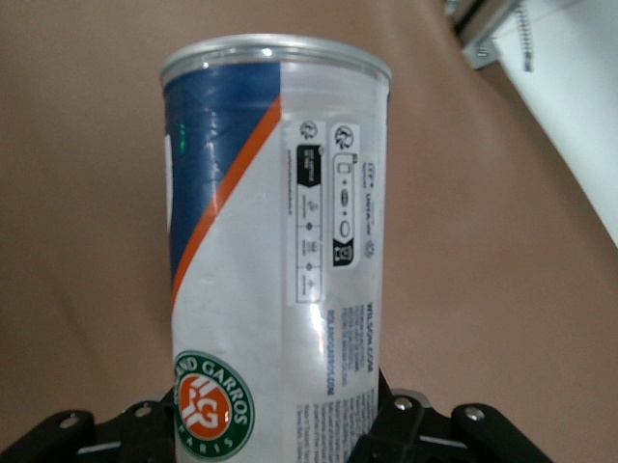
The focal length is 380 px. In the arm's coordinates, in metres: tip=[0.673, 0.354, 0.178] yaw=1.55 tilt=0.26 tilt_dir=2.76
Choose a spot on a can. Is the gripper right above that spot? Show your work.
Can: pixel (275, 251)
Spot straight below the gripper: (286, 368)
Gap right in the image ≈ -0.005 m
Gap up in the image ≈ 0.046 m
Image right, in the arm's axes = (cos(yaw), sin(yaw)) = (cos(1.55), sin(1.55)) = (0.021, 1.000)
Image up, in the arm's axes = (-sin(yaw), cos(yaw)) = (-1.000, 0.021)
Move = gap right * image right + gap up * image up = -0.005 * (0.021, 1.000) + 0.046 * (-1.000, 0.021) = (-0.046, -0.004) m
New position = tip + move = (0.673, 0.354) + (-0.046, -0.004) = (0.627, 0.350) m
Distance to move = sqrt((-0.046)^2 + (-0.004)^2) = 0.046 m
Lined up (within 0.02 m)? 0.046 >= 0.02, so no
